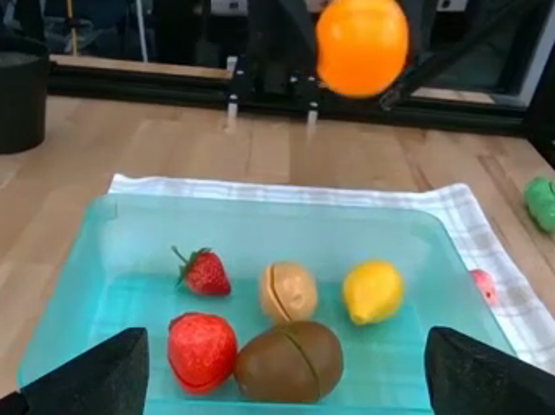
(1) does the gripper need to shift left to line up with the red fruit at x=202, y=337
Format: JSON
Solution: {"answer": true}
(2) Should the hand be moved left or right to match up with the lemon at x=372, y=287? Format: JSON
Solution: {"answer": "right"}
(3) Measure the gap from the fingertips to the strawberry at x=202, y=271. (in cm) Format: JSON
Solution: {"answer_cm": 28.1}
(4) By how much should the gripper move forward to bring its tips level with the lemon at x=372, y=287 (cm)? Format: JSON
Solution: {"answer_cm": 24.2}
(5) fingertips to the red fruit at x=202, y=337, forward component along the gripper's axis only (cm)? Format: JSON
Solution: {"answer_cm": 17.7}
